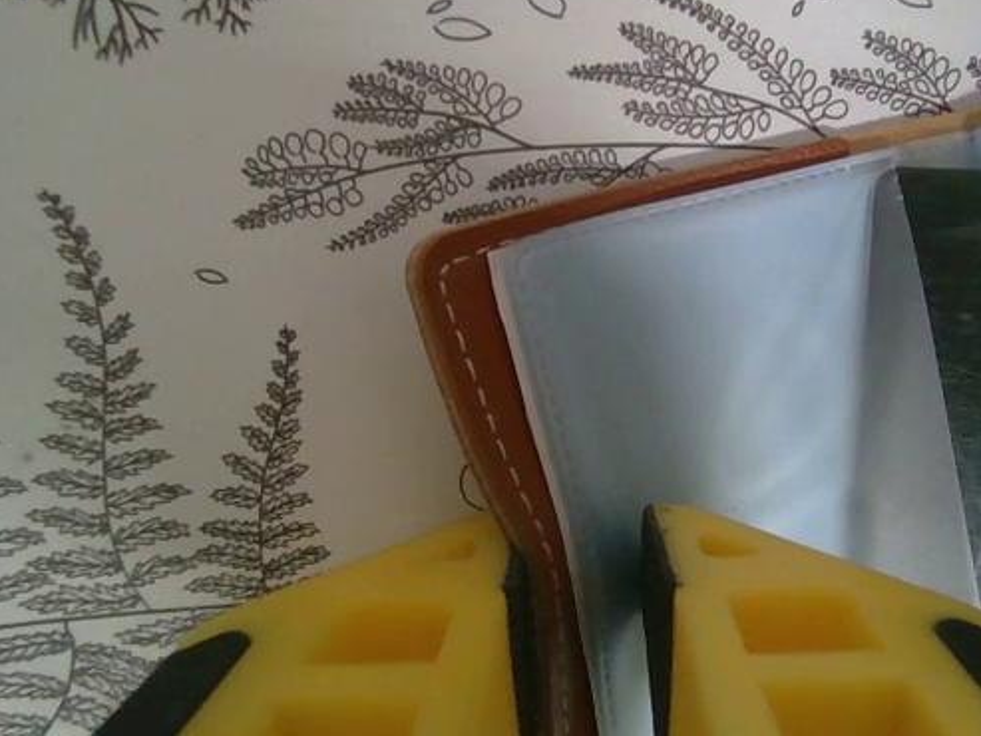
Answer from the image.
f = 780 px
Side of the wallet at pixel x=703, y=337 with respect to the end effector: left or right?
right
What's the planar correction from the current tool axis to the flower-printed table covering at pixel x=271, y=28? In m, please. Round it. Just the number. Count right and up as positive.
-0.04, 0.06
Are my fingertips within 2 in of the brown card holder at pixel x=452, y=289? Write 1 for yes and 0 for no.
1
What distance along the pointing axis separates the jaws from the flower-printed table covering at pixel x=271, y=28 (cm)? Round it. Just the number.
2
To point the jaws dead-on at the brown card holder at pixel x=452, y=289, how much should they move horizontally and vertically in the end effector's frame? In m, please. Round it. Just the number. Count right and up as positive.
-0.02, 0.03
